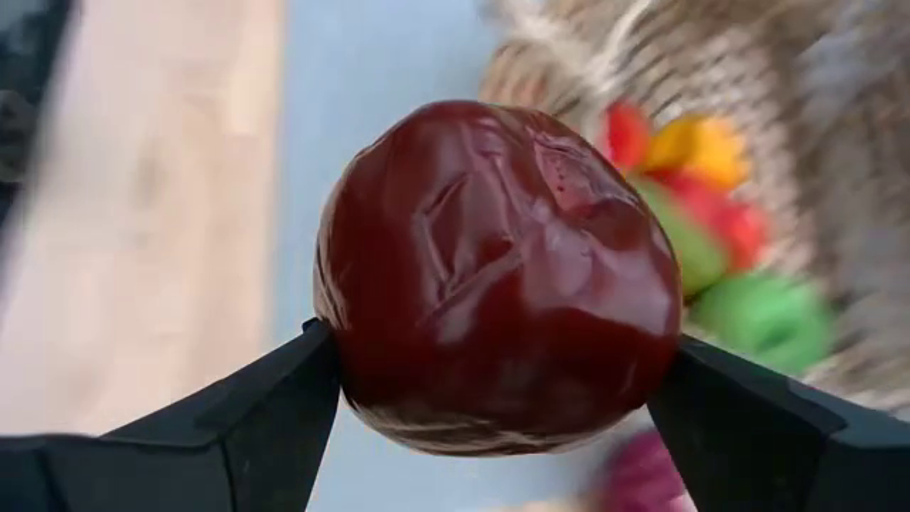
- If I'm looking through this camera, how far away is the fruit near (x=347, y=354)?
- 9.2 cm
- How wide must the gripper open to fit around the dark red apple near (x=498, y=278)?
- 7.5 cm
